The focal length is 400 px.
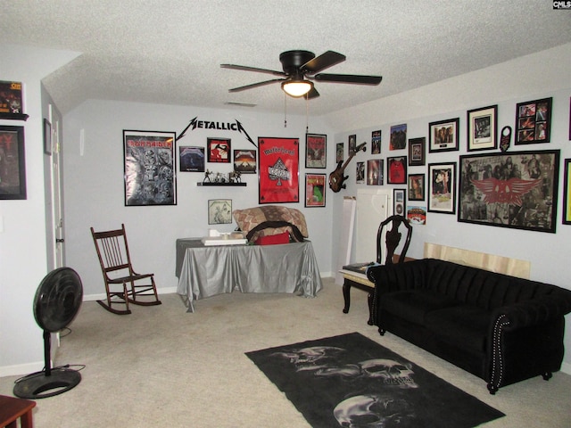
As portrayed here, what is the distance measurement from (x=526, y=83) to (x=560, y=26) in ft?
3.25

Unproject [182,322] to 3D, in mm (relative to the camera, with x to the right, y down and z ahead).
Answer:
(-1193, 1255, 4672)

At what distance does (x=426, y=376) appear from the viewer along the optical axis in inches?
133

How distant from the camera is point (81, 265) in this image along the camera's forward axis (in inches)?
216

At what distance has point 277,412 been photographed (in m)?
2.86

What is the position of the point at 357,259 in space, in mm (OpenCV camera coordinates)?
(1116, 700, 6273)

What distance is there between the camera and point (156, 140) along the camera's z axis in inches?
225

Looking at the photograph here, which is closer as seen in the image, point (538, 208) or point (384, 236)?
point (538, 208)

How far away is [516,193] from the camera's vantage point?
3.89 m

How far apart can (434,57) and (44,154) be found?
3.43 meters

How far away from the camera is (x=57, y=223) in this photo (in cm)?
425

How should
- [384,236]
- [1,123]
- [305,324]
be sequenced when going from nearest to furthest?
[1,123] → [305,324] → [384,236]

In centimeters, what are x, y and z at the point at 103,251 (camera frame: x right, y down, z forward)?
(-247, 52, 549)

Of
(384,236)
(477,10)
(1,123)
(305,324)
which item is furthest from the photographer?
(384,236)

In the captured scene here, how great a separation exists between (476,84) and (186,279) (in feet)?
12.7

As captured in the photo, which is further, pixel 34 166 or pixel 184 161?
pixel 184 161

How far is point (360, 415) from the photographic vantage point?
111 inches

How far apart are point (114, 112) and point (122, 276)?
227 centimetres

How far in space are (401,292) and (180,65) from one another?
3.14 metres

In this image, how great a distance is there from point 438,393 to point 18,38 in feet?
13.8

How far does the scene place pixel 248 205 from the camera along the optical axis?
6355 mm

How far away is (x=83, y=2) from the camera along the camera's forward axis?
94.9 inches

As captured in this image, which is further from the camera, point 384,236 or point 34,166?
point 384,236
